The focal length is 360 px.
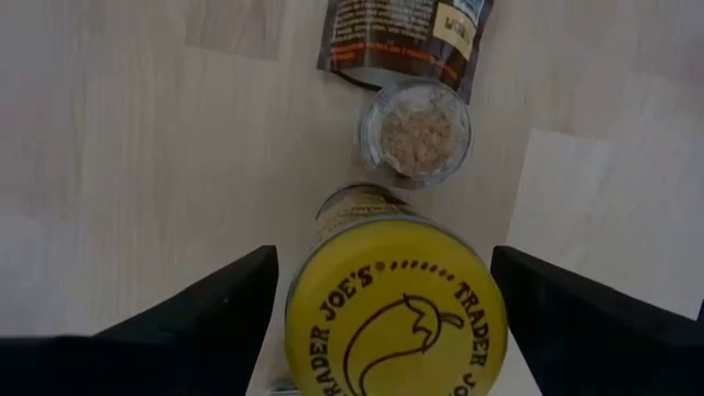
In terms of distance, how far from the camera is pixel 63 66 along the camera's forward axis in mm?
163

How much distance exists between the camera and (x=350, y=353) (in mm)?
71

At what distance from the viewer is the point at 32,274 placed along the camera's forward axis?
0.175 meters

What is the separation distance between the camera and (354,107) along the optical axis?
0.172m

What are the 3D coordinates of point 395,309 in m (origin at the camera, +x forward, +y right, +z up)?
(0.070, 0.008, -0.021)

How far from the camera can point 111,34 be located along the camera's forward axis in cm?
16.2

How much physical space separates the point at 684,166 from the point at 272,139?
212 millimetres

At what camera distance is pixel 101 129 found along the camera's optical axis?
0.168 metres

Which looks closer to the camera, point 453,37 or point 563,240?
point 453,37

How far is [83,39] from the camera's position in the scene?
0.532 ft

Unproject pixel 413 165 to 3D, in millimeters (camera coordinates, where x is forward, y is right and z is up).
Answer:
(117, 19, 12)

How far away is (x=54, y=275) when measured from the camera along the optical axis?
0.577 feet

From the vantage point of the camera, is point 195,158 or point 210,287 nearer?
point 210,287

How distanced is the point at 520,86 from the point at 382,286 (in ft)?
0.486

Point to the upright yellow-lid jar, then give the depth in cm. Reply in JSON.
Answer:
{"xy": [387, 303], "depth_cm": 7.0}

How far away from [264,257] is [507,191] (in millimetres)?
135

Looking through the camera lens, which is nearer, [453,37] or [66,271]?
[453,37]

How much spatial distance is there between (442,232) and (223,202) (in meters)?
0.131
